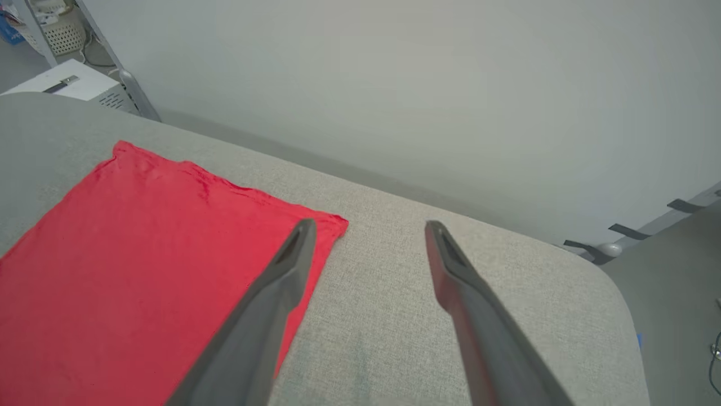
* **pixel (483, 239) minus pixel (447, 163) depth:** -14.5 cm.
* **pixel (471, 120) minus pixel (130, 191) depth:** 8.9 cm.
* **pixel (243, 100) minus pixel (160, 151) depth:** 20.3 cm.
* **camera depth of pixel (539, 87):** 35.4 cm.
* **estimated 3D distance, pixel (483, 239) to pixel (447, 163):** 18.8 cm.
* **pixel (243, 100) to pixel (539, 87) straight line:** 54.4 cm.
